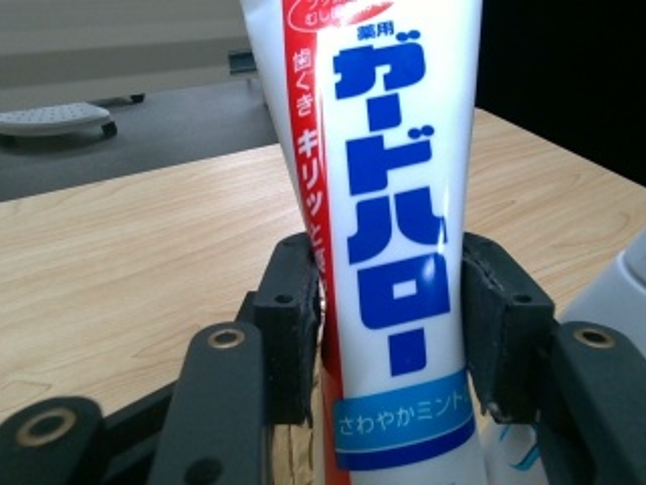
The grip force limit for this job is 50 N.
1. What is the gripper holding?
A toothpaste tube
2. Estimate the distance that separates the point at (184, 140) and the point at (562, 116). I need it in centimetres.
Around 124.5 cm
3. Could you estimate how far the point at (435, 186) is from the camera? I need it in centimetres.
Around 8.7 cm
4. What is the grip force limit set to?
The grip force limit is 50 N.
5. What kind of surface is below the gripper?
A light wood-grain tabletop
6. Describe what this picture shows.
A black gripper holds a white and red toothpaste tube with blue Japanese lettering above a light wooden table, with a white object partly visible at the right.
7. Tell me how far it is between the tube at (396, 203) and the point at (332, 55). I need it in centimetres.
Around 3.2 cm
8. In this picture, how far from the camera is the tube at (396, 203)? I need it in centimetres.
Around 8.7 cm
